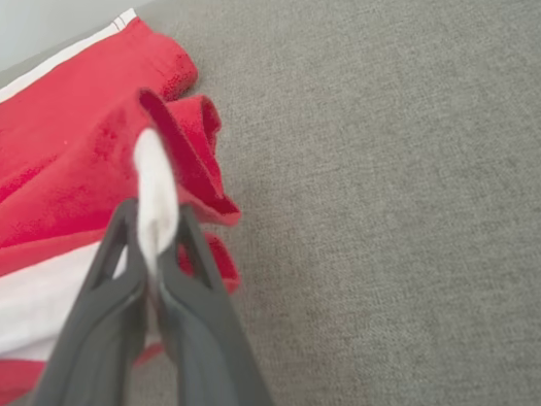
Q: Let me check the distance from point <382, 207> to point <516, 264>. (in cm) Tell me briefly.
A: Approximately 4.1 cm.
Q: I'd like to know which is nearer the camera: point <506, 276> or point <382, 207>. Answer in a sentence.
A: The nearer one is point <506, 276>.
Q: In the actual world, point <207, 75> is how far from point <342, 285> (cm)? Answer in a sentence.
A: My estimate is 14.0 cm.
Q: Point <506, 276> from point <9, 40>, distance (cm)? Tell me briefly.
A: Close to 59.4 cm.
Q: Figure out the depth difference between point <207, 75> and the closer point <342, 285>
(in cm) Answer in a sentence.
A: Point <207, 75> is farther by 9.2 cm.
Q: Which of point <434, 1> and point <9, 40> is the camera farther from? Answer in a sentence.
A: That's point <9, 40>.
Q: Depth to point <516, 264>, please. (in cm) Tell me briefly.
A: Roughly 15.2 cm.
